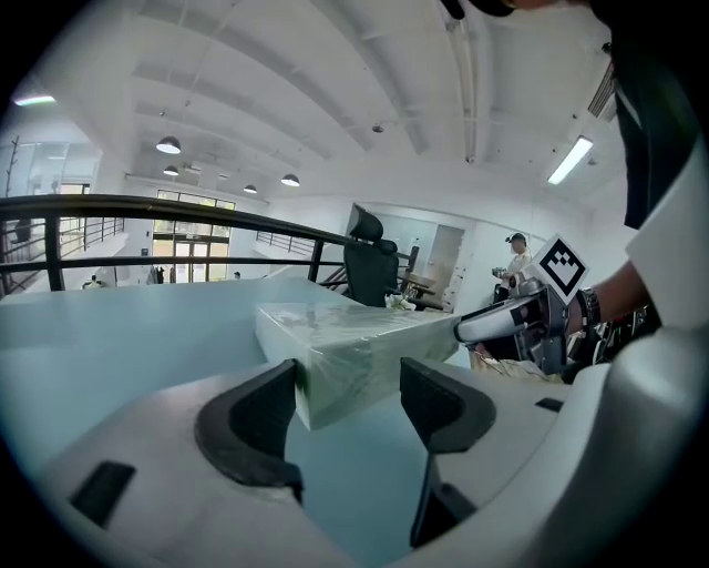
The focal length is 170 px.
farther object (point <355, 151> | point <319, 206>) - point <319, 206>
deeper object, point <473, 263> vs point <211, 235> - point <211, 235>
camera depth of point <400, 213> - 561 centimetres
